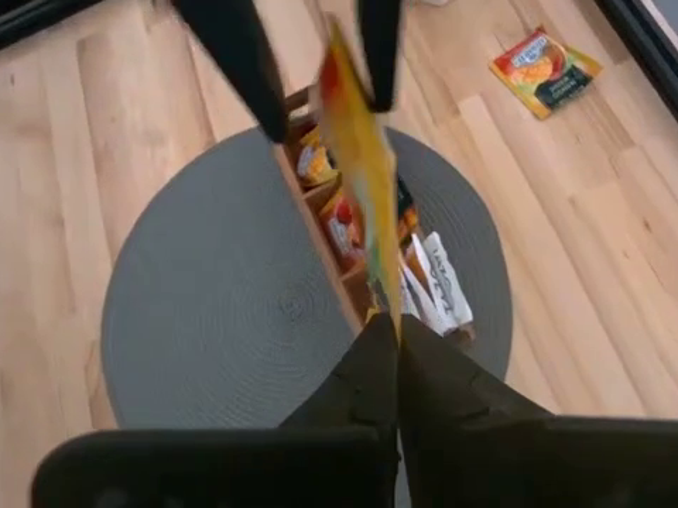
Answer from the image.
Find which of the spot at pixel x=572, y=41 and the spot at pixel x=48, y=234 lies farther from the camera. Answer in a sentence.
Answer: From the camera's viewpoint, the farther of the spot at pixel x=572, y=41 and the spot at pixel x=48, y=234 is the spot at pixel x=48, y=234.
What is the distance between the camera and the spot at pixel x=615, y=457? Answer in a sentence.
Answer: The spot at pixel x=615, y=457 appears at a camera distance of 3.4 centimeters.
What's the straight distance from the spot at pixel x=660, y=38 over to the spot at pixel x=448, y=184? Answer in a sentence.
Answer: The vector from the spot at pixel x=660, y=38 to the spot at pixel x=448, y=184 has a length of 21.5 centimeters.
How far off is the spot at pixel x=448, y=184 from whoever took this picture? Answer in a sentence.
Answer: Measured from the camera, the spot at pixel x=448, y=184 is 40.1 centimeters away.
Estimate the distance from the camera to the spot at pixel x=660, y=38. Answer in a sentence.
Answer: From the lens, the spot at pixel x=660, y=38 is about 37.9 centimeters away.
